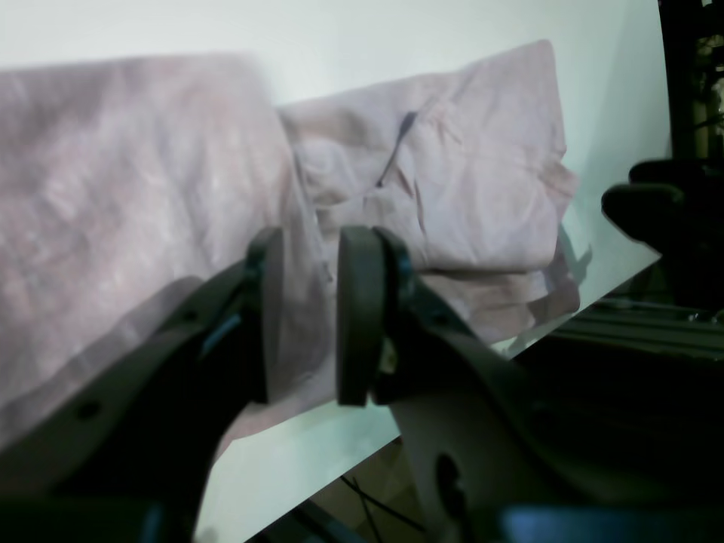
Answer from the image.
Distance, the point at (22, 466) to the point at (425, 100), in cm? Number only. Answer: 24.5
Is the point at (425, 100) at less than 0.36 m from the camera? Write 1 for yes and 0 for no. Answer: 1
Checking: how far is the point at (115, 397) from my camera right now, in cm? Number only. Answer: 6.0
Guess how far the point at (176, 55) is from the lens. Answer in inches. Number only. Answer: 6.0
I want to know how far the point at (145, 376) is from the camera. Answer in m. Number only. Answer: 0.065
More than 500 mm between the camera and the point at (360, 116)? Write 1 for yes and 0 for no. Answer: 0
